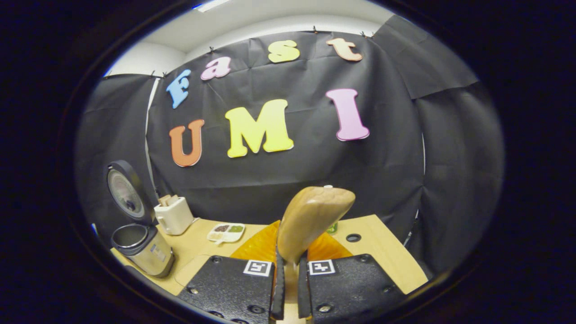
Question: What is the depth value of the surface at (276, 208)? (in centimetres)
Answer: 70.7 centimetres.

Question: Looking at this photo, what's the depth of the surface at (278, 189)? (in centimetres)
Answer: 69.3 centimetres.

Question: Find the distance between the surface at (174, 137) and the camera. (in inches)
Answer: 27.8 inches.

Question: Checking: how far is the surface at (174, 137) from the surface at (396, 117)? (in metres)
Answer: 1.323 metres.

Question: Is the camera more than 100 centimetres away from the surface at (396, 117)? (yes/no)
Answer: No.

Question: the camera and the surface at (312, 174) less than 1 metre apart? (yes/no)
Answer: Yes.

